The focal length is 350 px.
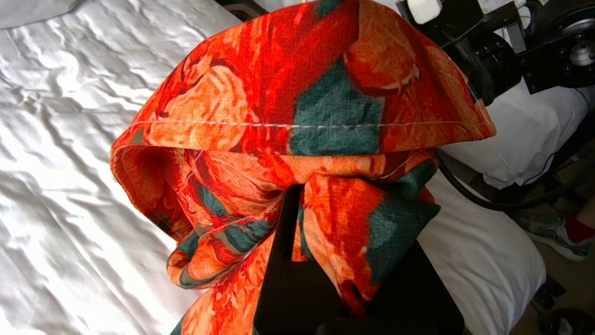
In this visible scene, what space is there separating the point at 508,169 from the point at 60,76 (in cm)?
120.8

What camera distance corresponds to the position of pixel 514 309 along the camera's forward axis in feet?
1.75

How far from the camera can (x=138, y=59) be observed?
689 mm

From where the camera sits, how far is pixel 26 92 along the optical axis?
0.57 metres

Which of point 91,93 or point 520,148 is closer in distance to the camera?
point 91,93

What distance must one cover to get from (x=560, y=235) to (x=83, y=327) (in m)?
1.58

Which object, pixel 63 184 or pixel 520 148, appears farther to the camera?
pixel 520 148

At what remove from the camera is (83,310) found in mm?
387

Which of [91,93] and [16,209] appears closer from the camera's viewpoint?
[16,209]

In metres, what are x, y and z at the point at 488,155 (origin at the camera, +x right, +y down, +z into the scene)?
(0.612, -0.038, 1.095)

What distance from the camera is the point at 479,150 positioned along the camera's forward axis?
3.639 feet

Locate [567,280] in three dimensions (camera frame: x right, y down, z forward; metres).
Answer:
(1.004, 0.421, 1.254)

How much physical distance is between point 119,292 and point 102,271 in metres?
0.04

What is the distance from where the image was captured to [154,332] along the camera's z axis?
0.38 metres

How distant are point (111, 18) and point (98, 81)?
0.22 meters

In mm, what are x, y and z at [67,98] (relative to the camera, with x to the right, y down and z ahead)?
(-393, -117, 584)

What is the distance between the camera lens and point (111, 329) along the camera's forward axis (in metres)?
0.38

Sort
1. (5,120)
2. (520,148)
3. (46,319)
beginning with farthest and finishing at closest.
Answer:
(520,148), (5,120), (46,319)

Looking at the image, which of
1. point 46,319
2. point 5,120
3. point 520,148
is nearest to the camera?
point 46,319

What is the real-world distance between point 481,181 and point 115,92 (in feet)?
3.86

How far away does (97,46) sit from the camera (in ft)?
2.27

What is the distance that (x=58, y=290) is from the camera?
0.40 meters

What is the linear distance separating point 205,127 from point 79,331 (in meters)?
0.40
